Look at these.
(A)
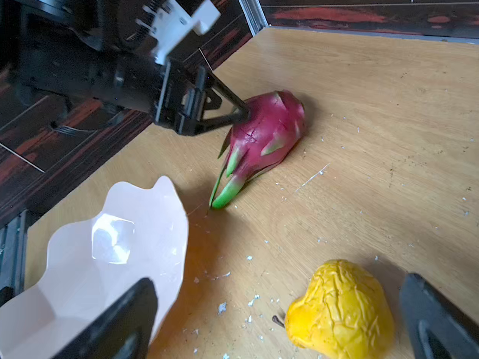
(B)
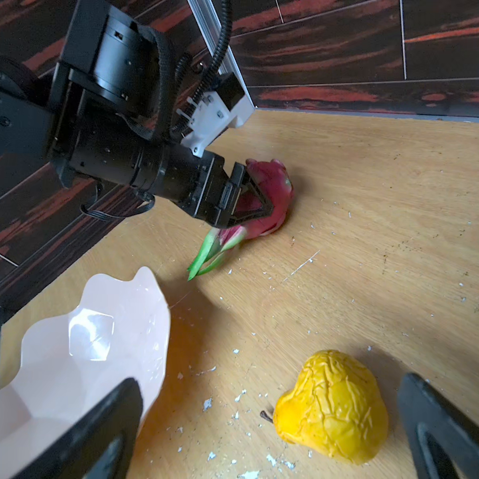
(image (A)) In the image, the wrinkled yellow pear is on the right.
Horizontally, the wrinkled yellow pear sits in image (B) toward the right.
